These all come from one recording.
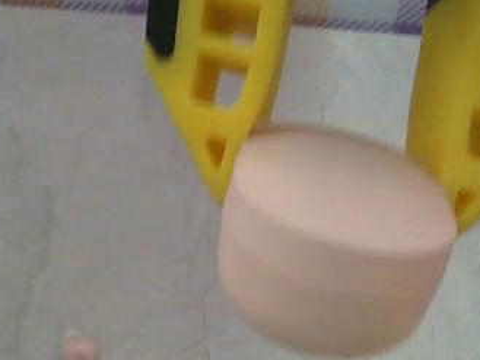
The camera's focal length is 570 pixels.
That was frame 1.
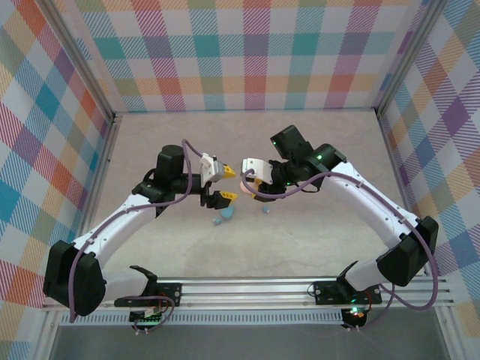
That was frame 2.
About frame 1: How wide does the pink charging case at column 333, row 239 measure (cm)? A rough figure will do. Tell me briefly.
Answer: Around 4 centimetres, I'd say.
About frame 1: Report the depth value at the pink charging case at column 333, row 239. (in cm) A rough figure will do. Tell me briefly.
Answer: Depth: 8 centimetres.
